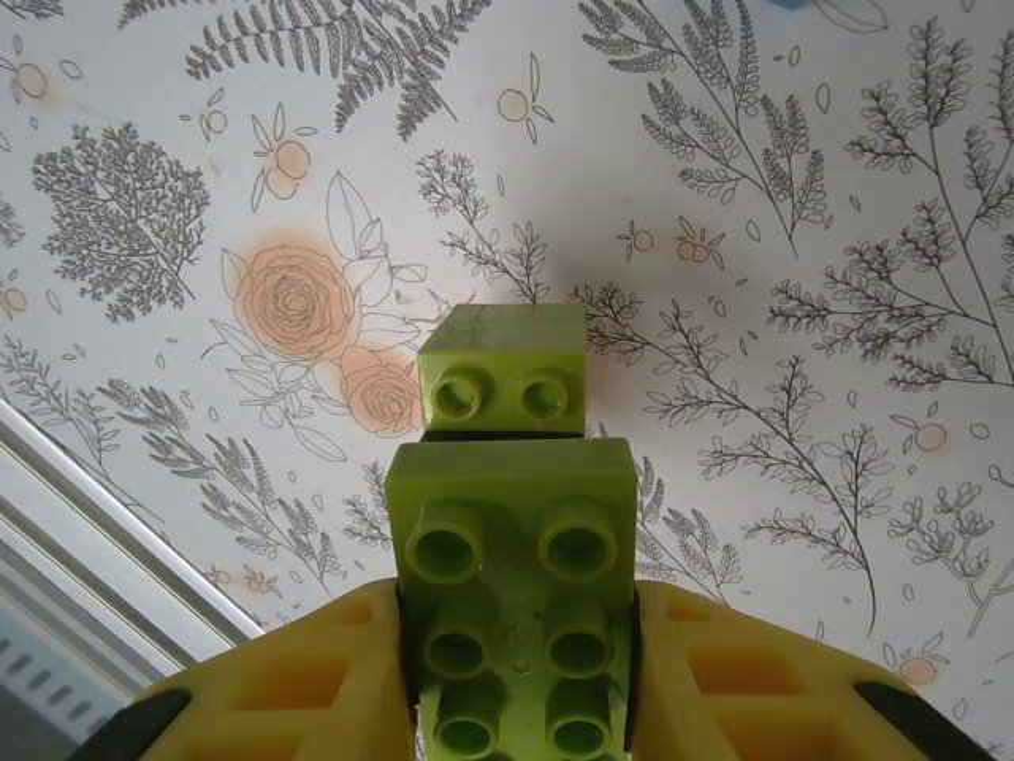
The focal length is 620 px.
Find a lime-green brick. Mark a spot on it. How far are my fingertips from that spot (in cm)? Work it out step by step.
Where the fingertips would meet: at (519, 615), depth ≈ 9.3 cm
Lime-green brick: at (512, 531), depth ≈ 8.2 cm
Ahead = object depth - fingertip depth = 8.2 - 9.3 = -1.1 cm
Right of the fingertips ≈ -0.1 cm
Down from the fingertips ≈ -1.5 cm
Straight-line distance = sqrt(ahead^2 + right^2 + down^2) = sqrt((-1.1)^2 + (-0.1)^2 + (-1.5)^2) = 1.9 cm
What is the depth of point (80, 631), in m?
0.262
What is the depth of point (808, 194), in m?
0.169
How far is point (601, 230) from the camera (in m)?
0.179
